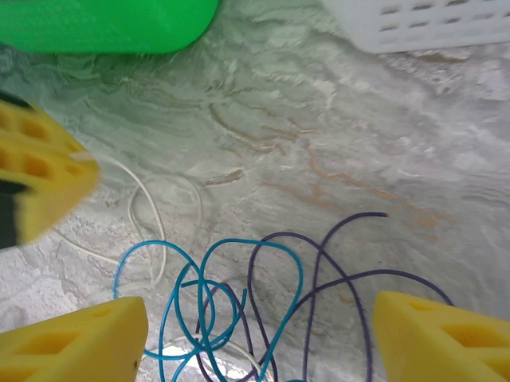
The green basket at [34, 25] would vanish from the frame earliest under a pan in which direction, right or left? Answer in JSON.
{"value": "right"}
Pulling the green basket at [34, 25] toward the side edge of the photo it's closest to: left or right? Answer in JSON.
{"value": "left"}
